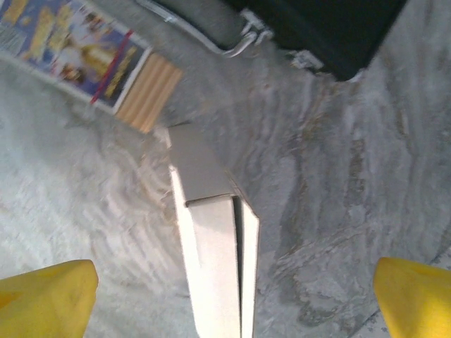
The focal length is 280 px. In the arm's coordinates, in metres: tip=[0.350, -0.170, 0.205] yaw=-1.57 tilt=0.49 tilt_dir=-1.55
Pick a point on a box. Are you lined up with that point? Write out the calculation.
Box: at (68, 44)
Where the gripper would land: (132, 130)
Offset right in the image: about -0.035 m
Offset up in the image: about 0.071 m
Image right, in the arm's axes = (cos(yaw), sin(yaw)) = (cos(-1.57), sin(-1.57)) = (0.001, -1.000)
Image up, in the arm's axes = (-sin(yaw), cos(yaw)) = (1.000, 0.001)
Move = offset right * image right + offset up * image up = -0.035 * (0.001, -1.000) + 0.071 * (1.000, 0.001) = (0.071, 0.035) m
New position = tip + move = (0.350, -0.170) + (0.071, 0.035) = (0.421, -0.135) m
Length of the move = sqrt(0.071^2 + 0.035^2) = 0.079 m
Lined up (within 0.02 m)? 0.079 >= 0.02, so no
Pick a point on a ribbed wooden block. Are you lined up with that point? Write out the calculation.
Ribbed wooden block: at (157, 80)
Where the gripper would land: (132, 130)
Offset right in the image: about 0.023 m
Offset up in the image: about 0.043 m
Image right, in the arm's axes = (cos(yaw), sin(yaw)) = (cos(-1.57), sin(-1.57)) = (0.001, -1.000)
Image up, in the arm's axes = (-sin(yaw), cos(yaw)) = (1.000, 0.001)
Move = offset right * image right + offset up * image up = 0.023 * (0.001, -1.000) + 0.043 * (1.000, 0.001) = (0.043, -0.023) m
New position = tip + move = (0.350, -0.170) + (0.043, -0.023) = (0.393, -0.193) m
Length of the move = sqrt(0.043^2 + (-0.023)^2) = 0.049 m
Lined up (within 0.02 m)? 0.049 >= 0.02, so no
